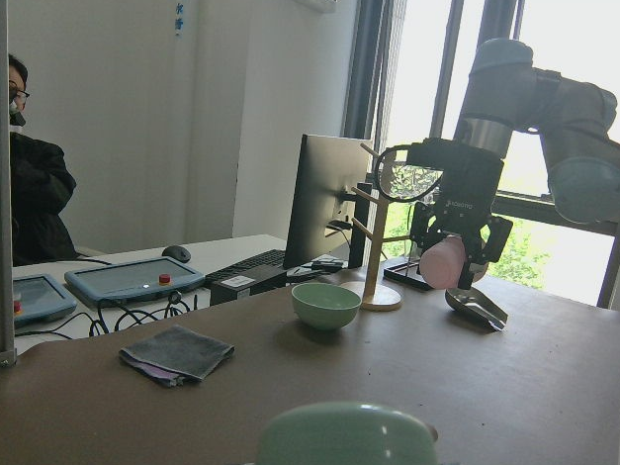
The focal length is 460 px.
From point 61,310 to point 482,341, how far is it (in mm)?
866

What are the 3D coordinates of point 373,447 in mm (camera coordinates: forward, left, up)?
(124, -17, -58)

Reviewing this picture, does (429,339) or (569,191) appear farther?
(429,339)

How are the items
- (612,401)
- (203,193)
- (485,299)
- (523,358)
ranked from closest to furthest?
(612,401) < (523,358) < (485,299) < (203,193)

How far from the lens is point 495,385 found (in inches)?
28.23

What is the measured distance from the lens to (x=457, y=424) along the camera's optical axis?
0.600m

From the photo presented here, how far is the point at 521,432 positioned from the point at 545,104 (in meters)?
0.432

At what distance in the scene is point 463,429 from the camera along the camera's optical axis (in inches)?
23.31

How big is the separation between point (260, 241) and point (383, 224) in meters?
0.912

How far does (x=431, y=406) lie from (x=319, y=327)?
25.2cm

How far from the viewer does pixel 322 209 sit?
46.44 inches

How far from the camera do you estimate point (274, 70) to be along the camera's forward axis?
2.517 metres

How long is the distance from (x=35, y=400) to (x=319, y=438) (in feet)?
1.818

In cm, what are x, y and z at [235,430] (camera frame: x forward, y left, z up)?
(53.9, 8.7, -23.3)

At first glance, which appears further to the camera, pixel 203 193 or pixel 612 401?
pixel 203 193

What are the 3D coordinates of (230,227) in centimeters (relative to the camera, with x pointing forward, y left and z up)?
(253.8, 43.6, 3.0)

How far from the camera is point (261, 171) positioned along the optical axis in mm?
2620

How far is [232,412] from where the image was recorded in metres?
0.574

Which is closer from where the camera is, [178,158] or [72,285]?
[72,285]

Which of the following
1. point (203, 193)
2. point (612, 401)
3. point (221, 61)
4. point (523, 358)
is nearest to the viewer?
point (612, 401)

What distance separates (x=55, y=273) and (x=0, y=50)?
0.847m

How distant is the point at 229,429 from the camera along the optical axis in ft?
1.770

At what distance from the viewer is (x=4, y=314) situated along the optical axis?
0.590 m
